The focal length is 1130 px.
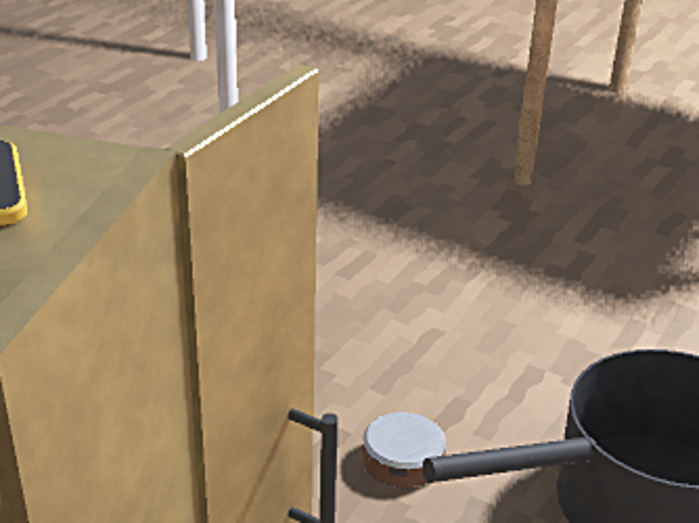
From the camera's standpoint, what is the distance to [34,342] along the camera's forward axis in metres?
0.438

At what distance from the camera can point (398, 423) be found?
117.1cm

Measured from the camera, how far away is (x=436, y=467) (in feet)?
3.158

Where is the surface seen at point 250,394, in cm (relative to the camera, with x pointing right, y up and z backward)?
(-6.0, -8.1, -68.3)

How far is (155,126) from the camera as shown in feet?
5.917

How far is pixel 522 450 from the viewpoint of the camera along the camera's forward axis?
39.60 inches

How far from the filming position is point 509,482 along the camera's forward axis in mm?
1154

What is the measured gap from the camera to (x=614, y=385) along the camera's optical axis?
117.2cm

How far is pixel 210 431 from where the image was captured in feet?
2.143

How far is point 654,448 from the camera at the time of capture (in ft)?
3.931
